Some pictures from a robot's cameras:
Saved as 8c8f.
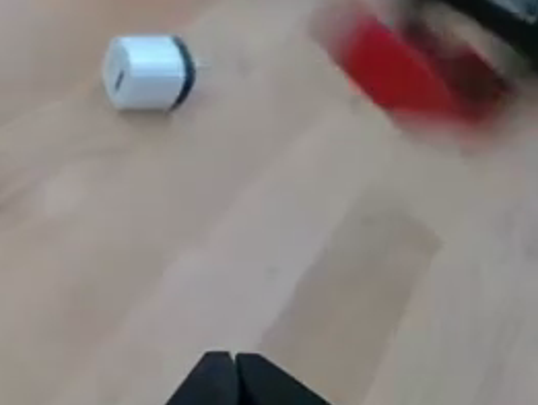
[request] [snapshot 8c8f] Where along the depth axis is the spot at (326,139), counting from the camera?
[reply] 383 millimetres
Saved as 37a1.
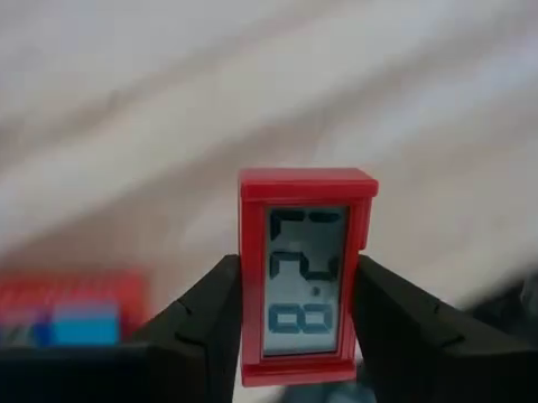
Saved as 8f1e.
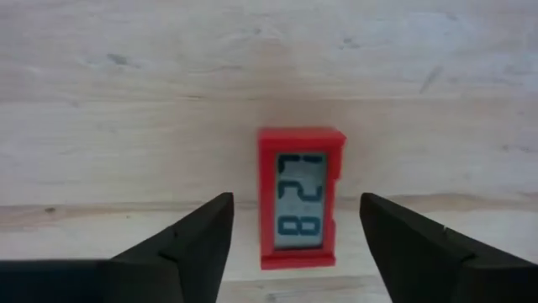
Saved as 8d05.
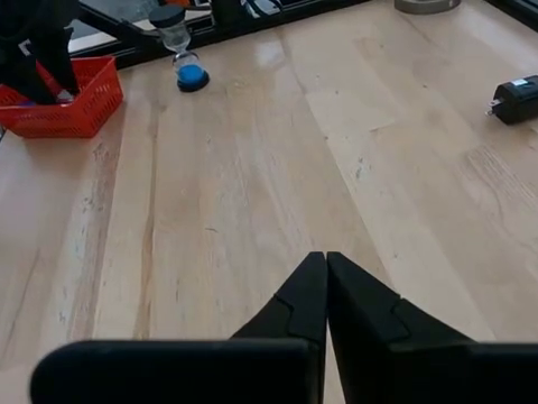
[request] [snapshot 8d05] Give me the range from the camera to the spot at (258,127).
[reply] 424 millimetres
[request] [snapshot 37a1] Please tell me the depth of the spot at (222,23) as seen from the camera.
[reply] 182 millimetres
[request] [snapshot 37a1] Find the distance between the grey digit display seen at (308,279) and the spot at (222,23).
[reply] 142 millimetres
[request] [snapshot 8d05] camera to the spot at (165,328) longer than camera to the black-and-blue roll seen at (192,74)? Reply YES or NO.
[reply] NO
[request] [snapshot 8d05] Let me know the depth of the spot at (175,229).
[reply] 346 millimetres
